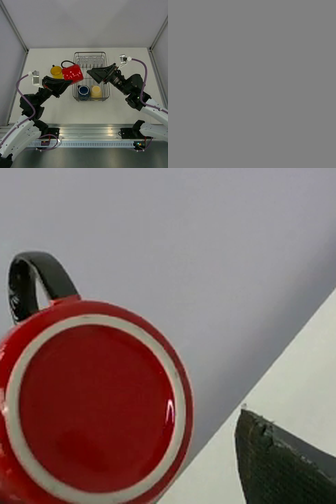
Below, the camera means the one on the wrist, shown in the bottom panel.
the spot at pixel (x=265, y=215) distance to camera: 34.0in
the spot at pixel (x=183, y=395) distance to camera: 7.7in
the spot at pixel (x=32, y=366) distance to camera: 6.8in
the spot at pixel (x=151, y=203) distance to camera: 31.1in
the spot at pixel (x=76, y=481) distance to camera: 6.8in
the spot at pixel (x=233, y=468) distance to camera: 29.3in
